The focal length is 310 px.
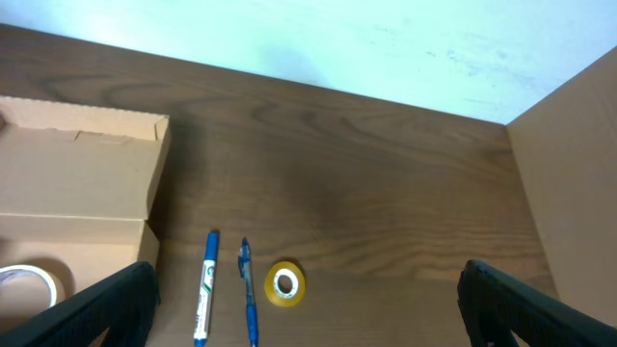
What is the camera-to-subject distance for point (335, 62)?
56.6 cm

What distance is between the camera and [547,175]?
1.937ft

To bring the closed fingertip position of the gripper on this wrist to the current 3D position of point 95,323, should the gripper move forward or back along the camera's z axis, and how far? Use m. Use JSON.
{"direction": "back", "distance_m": 0.025}

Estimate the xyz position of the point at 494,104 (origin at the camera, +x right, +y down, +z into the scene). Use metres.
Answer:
(0.392, -0.141, 0.647)

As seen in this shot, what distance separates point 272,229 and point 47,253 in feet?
0.931

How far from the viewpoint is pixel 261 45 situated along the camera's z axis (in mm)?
539

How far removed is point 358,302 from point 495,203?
34.5 centimetres

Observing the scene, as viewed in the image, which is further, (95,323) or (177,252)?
(177,252)

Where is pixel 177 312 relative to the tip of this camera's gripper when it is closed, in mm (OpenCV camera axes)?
(-161, 143, 297)

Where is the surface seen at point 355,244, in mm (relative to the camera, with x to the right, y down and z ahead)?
(77, 113, 490)

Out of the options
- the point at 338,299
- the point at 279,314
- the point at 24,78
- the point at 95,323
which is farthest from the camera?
the point at 24,78

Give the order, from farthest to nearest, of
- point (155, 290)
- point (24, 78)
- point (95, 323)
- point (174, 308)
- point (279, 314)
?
point (24, 78)
point (279, 314)
point (174, 308)
point (155, 290)
point (95, 323)

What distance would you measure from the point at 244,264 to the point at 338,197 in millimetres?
186

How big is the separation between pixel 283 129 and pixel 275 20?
17.6cm

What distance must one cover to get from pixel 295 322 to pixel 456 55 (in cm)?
50.6

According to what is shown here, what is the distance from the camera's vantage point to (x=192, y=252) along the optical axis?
42.8 centimetres

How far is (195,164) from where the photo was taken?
48.6 cm

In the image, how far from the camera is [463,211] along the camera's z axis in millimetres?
568

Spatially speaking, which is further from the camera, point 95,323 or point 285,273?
point 285,273

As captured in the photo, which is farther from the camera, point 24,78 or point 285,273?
point 24,78

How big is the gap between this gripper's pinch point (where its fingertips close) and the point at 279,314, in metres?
0.362

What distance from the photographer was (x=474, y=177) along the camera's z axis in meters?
0.610

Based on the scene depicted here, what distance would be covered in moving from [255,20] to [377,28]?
195 mm

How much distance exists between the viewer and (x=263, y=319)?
411 mm

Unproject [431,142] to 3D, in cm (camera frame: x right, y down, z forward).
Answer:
(25.1, -6.0, 62.4)

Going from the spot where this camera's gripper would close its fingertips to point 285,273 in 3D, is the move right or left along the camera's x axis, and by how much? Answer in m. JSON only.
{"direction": "left", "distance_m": 0.027}

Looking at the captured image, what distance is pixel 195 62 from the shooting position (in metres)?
0.574
